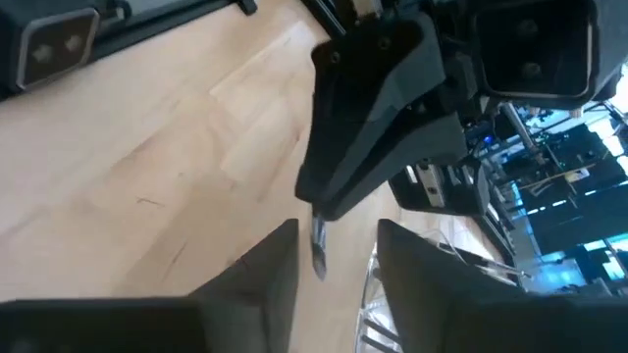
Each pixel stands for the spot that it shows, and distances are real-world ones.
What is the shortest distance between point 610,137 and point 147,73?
17.402 ft

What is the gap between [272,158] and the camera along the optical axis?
29.3 centimetres

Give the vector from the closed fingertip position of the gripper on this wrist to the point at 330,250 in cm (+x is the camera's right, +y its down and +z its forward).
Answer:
(0.7, 4.8, 18.7)

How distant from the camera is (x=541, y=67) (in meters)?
0.134

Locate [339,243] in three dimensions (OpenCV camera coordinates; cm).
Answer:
(2.7, 6.3, 31.1)

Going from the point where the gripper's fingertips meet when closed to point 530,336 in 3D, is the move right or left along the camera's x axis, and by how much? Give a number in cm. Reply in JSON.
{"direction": "right", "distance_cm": 1.9}

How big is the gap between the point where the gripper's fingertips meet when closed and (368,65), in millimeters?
71

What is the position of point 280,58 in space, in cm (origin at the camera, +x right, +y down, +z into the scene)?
(-3.7, -14.4, 38.1)

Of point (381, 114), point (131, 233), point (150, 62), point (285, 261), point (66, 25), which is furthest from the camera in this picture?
point (150, 62)

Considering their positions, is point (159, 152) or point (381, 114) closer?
point (381, 114)

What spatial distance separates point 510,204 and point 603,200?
0.979 m

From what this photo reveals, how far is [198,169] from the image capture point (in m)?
0.231

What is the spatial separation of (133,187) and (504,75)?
20.9 cm

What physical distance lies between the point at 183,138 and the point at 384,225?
18.1cm

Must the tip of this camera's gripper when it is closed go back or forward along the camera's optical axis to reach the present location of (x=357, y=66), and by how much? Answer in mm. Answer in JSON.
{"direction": "forward", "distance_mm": 28}

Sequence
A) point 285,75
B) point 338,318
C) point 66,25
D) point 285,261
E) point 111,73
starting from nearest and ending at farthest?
point 285,261, point 66,25, point 111,73, point 338,318, point 285,75

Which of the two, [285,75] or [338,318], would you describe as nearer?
[338,318]

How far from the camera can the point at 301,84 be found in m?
0.390

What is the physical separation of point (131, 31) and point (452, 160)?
0.797 ft

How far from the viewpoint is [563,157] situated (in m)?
4.058

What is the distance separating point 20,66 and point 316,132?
0.144 metres

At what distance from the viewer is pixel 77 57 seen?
17.8cm

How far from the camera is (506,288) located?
6.3 centimetres

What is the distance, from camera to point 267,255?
0.076m

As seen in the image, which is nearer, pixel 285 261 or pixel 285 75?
pixel 285 261

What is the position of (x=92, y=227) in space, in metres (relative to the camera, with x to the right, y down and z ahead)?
(-0.116, 0.026, 0.167)

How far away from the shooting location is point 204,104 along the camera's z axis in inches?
10.30
